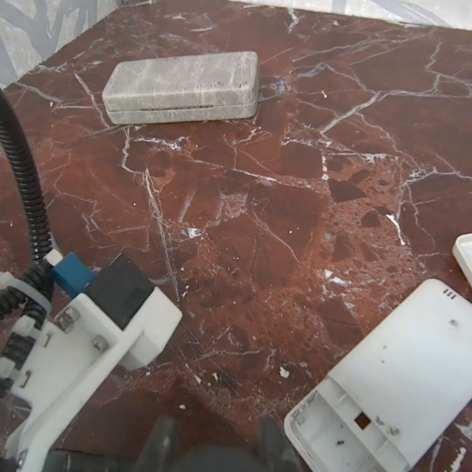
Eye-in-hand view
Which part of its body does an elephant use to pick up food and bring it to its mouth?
An elephant uses its trunk.

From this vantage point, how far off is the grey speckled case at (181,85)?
Roughly 0.365 m.

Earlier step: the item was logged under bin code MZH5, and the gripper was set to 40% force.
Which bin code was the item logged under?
MZH5

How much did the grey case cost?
The photo doesn't show what the case cost, so I can't tell.

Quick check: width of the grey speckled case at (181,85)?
Roughly 0.071 m.

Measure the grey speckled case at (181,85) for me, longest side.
Roughly 0.162 m.

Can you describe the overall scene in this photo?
A reddish-brown marbled surface with pale veins holds several objects, including a closed grey case near the back and a white plastic piece at the lower right. On the left is a white bracket-like device with a black block, a blue connector and black ribbed tubing. Dark, blurry shapes show at the bottom edge, and a patterned pale backdrop is visible at the top.

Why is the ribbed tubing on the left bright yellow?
It isn't yellow; it's black.

